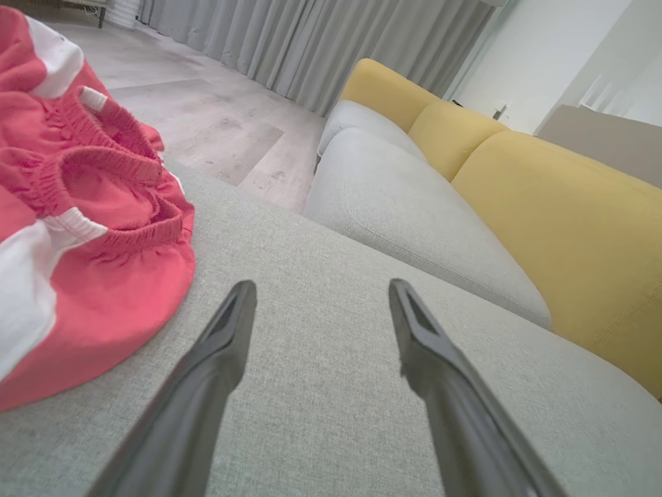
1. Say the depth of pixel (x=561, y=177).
The camera is 102.0 cm from pixel (x=561, y=177).
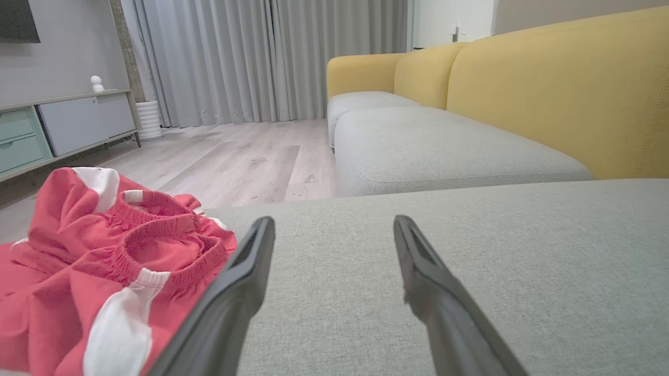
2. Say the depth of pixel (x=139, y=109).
The camera is 283.0 cm from pixel (x=139, y=109).
